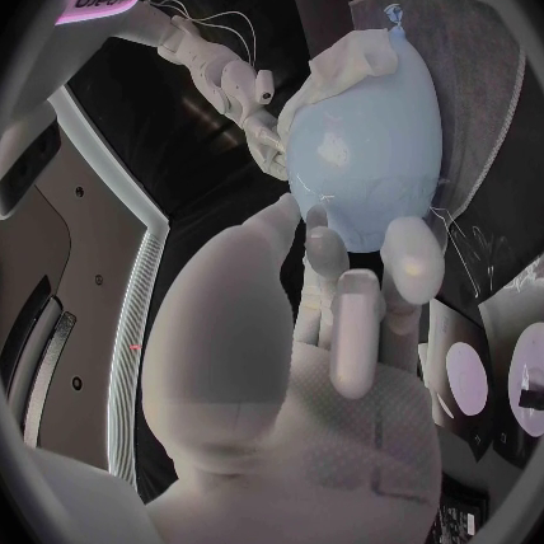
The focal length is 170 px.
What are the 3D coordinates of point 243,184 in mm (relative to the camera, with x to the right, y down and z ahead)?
(-199, -472, 1108)

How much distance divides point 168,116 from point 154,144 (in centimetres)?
21.4

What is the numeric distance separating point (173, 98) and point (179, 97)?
0.044 m

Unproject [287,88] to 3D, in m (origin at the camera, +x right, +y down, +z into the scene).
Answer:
(0.080, -0.872, 0.794)

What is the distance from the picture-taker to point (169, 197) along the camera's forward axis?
1262 millimetres

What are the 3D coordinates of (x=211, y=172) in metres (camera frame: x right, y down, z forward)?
(-0.446, -0.575, 1.135)

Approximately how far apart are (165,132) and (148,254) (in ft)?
2.471

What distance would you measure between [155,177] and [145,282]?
66.3 cm

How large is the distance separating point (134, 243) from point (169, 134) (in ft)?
2.275

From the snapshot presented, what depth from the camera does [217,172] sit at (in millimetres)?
1139

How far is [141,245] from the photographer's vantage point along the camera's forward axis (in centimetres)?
114.3

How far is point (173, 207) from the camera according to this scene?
1.337 m

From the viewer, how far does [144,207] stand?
1.174 m

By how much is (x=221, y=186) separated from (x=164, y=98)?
642 mm

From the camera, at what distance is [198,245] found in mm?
1091

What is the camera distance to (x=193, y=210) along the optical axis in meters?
1.277

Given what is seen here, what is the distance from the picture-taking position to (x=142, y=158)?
3.219 feet

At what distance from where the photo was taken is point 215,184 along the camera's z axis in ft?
3.954
